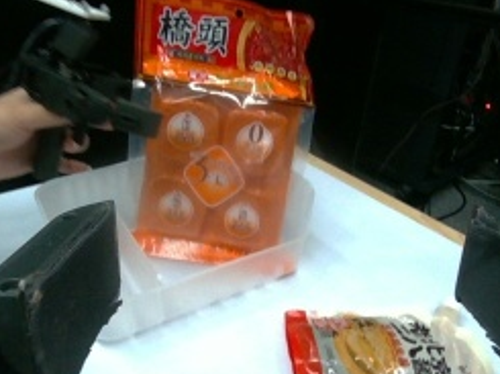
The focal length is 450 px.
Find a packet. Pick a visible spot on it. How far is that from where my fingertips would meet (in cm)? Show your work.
Where the fingertips would meet: pixel (279, 233), depth ≈ 11.2 cm
Packet: pixel (403, 356), depth ≈ 35.1 cm
Ahead = object depth − fingertip depth = 35.1 − 11.2 = 23.9 cm
Right of the fingertips ≈ 11.7 cm
Down from the fingertips ≈ 11.2 cm
Distance = √(ahead² + right² + down²) = √(23.9² + 11.7² + 11.2²) = 28.9 cm
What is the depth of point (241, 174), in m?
0.438
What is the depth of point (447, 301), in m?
0.404
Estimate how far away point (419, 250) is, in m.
0.501
